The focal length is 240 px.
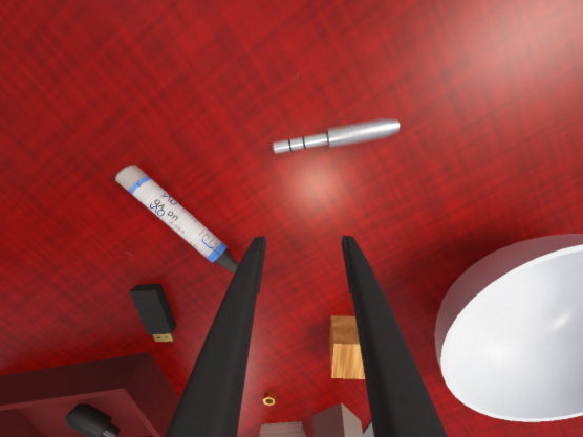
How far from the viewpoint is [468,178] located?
0.426ft

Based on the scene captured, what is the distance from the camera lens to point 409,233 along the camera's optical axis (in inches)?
5.70

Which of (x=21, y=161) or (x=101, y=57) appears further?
(x=21, y=161)

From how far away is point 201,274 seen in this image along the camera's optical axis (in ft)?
0.554

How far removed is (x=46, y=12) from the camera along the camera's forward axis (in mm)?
119

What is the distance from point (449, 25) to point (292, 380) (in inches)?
10.18

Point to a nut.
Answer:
[270,398]

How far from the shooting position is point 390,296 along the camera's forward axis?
0.163m

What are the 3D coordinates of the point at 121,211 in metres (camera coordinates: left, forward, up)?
(0.107, 0.156, 0.005)

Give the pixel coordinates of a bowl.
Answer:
[543, 328]

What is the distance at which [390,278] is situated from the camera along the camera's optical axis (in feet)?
0.518

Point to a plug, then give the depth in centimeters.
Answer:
(342,135), 11.8 centimeters

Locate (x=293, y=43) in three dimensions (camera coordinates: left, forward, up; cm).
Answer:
(-0.1, 11.4, 8.5)

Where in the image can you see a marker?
(175, 216)

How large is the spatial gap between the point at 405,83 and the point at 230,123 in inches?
3.66

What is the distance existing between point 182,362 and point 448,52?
0.906 feet

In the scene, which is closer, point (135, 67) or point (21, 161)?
point (135, 67)

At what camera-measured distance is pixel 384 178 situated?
0.439 feet

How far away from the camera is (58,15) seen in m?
0.119

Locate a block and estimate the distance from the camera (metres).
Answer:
(345, 349), 0.153 metres
